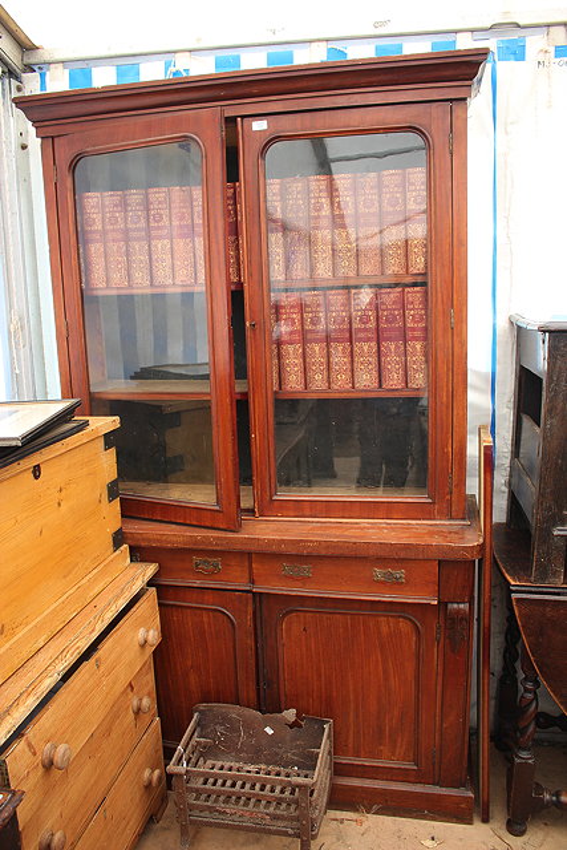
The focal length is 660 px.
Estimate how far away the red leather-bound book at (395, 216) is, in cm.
180.7
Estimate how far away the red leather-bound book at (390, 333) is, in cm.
186.3
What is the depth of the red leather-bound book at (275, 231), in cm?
184.1
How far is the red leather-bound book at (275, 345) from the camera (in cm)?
189.9
